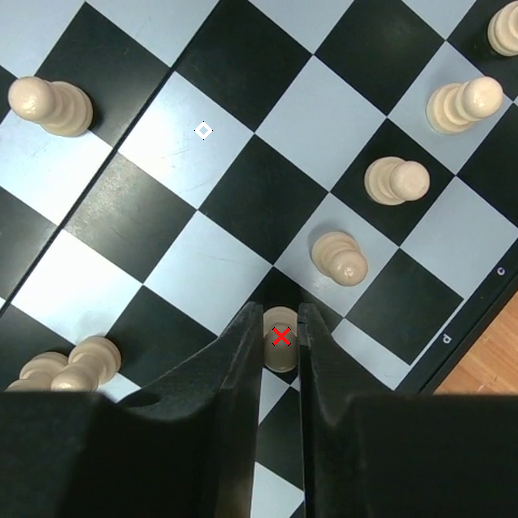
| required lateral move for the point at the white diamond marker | Left. |
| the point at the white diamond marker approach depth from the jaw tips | 4.7 cm. |
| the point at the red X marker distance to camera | 13.7 cm. |
